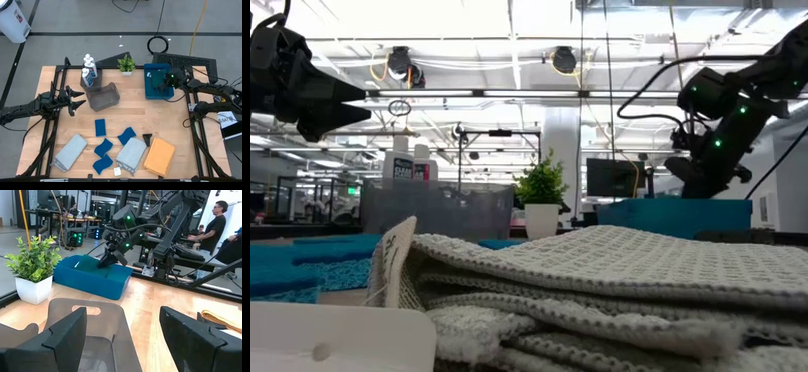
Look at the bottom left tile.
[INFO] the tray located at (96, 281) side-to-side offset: 4.5 cm left.
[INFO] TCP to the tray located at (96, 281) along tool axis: 38.7 cm.
